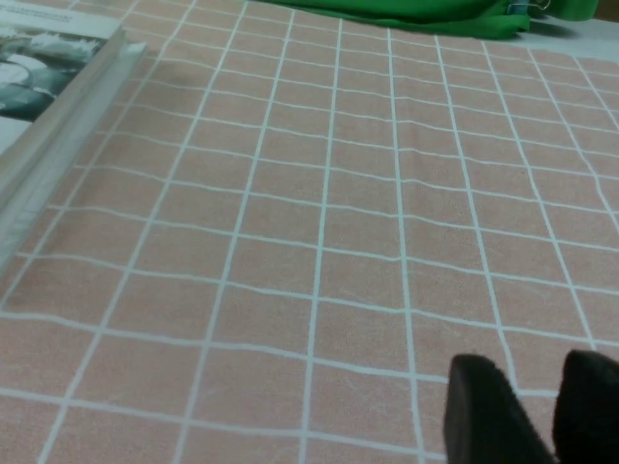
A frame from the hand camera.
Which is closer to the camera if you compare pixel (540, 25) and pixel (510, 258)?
pixel (510, 258)

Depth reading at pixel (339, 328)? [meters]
0.294

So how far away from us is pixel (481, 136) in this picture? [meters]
0.473

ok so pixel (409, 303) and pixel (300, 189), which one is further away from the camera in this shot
pixel (300, 189)

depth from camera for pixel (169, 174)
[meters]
0.380

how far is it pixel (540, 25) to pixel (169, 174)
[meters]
0.539

